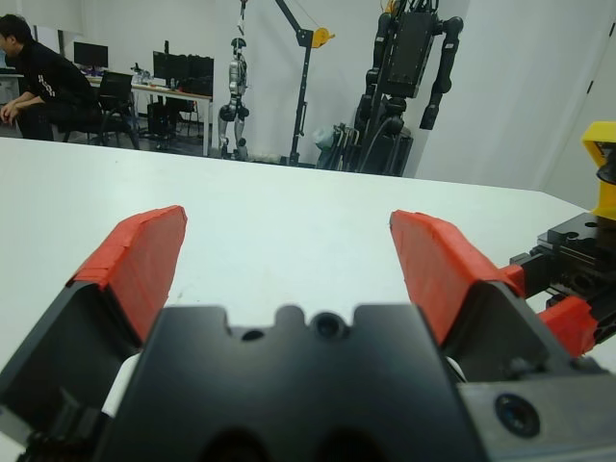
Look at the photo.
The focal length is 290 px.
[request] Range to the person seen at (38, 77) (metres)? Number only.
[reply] 1.847
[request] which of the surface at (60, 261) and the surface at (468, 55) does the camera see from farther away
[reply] surface at (468, 55)
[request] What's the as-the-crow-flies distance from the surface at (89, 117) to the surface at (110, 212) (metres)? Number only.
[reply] 2.372
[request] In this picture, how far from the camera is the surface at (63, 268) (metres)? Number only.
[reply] 0.244
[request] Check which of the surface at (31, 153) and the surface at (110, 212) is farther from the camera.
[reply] surface at (31, 153)
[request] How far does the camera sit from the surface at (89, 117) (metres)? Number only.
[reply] 2.145
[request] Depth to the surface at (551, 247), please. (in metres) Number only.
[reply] 0.168
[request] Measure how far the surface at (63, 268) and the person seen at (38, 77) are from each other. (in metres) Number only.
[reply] 2.426
